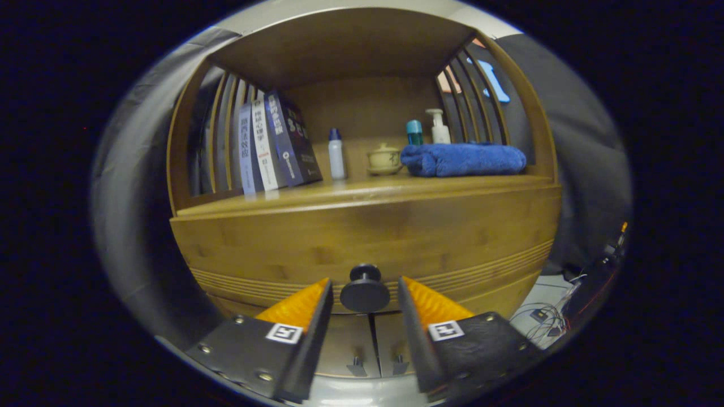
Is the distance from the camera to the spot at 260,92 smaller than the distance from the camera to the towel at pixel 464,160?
No.
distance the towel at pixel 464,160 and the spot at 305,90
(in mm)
Roughly 507 millimeters.
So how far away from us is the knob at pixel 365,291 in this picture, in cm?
Looks like 12.3 centimeters.
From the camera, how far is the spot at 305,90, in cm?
About 42.3 centimeters from the camera.
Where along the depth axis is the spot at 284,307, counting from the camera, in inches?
3.6 inches or so.
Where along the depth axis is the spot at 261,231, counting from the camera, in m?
It's about 0.156 meters away.
